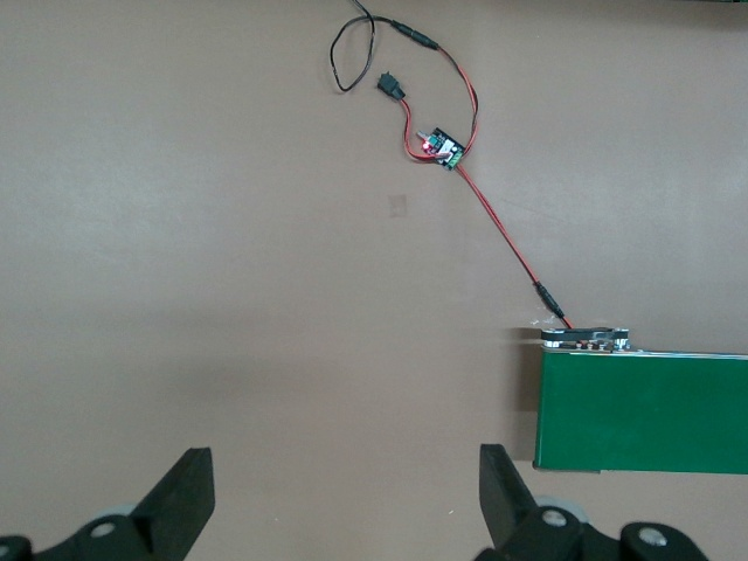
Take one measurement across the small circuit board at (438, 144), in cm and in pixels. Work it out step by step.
True size ≈ 5.5 cm
Edge pixels: (425, 134), (458, 160)
Size in the image = √((458 - 425)² + (160 - 134)²) = 42 px
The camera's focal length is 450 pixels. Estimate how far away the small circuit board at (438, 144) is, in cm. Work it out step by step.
Distance from the camera = focal length × true size / size in the image = 450 × 5.5 / 42 = 58.9 cm
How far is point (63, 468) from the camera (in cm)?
63.4
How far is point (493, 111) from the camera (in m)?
0.595
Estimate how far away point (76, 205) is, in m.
0.603
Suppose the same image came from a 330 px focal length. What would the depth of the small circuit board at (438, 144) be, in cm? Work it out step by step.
Distance from the camera = focal length × true size / size in the image = 330 × 5.5 / 42 = 43.2 cm
